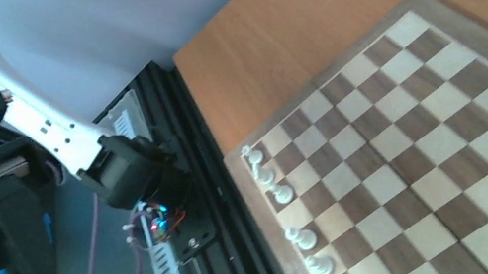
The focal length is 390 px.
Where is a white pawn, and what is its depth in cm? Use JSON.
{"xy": [305, 238], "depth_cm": 38.5}
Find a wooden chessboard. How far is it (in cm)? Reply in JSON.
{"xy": [400, 147], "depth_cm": 36.3}
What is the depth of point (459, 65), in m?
0.356
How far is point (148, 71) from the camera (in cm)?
73.1
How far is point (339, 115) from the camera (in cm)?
41.6
